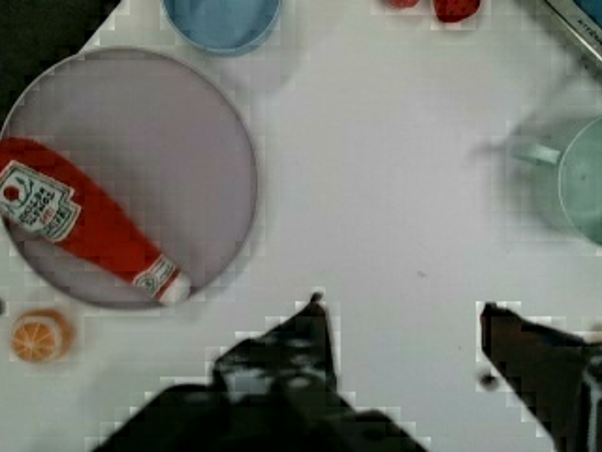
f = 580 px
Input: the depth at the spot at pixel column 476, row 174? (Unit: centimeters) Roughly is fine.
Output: 56
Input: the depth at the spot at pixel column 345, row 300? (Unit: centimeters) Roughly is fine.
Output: 56
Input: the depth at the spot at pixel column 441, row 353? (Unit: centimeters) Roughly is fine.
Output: 56
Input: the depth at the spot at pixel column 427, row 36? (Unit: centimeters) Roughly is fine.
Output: 56
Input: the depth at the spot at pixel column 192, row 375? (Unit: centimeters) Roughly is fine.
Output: 56
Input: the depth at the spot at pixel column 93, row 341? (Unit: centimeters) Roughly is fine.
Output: 56
